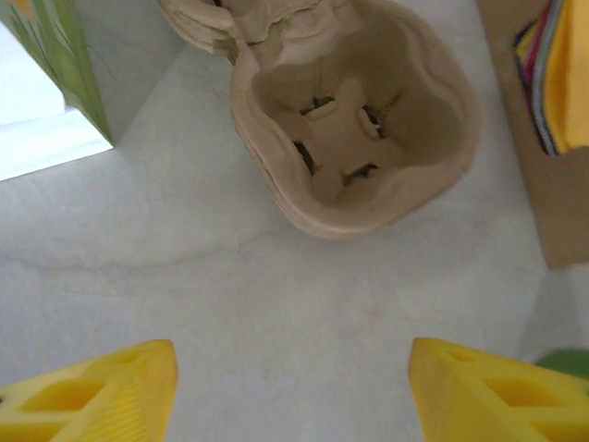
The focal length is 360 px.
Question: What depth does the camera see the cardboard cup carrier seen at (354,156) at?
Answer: 201 mm

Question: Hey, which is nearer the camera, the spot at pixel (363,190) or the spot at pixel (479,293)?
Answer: The spot at pixel (363,190)

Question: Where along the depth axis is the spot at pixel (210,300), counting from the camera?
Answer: 201 mm

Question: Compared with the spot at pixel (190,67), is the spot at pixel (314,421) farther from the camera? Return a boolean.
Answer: False

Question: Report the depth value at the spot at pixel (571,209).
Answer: 205 mm

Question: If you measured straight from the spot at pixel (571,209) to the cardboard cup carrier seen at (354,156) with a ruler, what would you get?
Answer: 126 mm

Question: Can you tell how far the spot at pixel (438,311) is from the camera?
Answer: 215 mm

